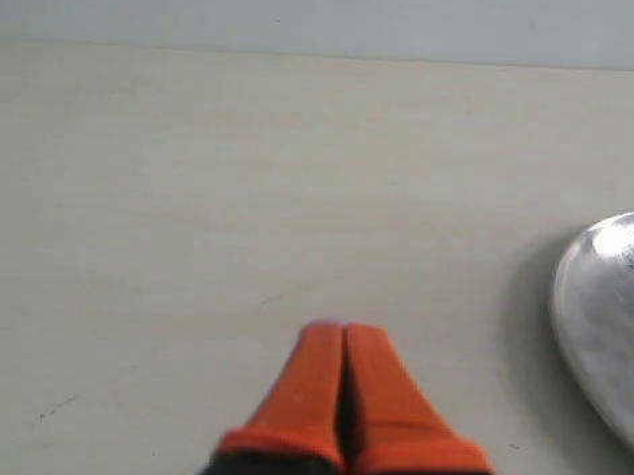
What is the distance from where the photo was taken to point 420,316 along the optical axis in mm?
365

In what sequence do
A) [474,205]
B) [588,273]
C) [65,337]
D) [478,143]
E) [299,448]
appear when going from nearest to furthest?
[299,448], [65,337], [588,273], [474,205], [478,143]

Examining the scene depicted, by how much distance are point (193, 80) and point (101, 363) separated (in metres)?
0.32

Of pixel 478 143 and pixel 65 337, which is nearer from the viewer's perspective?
pixel 65 337

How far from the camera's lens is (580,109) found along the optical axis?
581 millimetres

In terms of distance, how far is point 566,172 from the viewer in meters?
0.49

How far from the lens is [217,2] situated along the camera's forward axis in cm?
60.2

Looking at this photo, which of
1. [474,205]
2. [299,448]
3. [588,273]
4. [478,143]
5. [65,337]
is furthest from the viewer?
[478,143]

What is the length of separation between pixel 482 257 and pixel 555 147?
0.552ft

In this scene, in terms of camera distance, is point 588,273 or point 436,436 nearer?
point 436,436

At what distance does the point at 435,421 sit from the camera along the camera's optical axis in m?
0.09

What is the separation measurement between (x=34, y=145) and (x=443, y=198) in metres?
0.29

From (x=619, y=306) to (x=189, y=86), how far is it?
1.264 ft

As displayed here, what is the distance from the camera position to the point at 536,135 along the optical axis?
0.54m

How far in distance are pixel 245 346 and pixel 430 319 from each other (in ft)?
0.33

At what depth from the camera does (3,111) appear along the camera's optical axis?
51.9 cm

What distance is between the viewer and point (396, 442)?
8.1cm

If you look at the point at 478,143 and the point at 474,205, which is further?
the point at 478,143

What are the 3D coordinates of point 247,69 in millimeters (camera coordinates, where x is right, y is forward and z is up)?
(-65, 608, 156)

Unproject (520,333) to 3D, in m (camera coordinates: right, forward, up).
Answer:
(0.110, 0.360, -0.052)

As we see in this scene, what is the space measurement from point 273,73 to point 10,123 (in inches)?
8.83

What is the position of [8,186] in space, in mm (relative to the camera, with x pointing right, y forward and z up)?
(-200, 442, 34)

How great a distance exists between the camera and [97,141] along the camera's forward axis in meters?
0.49
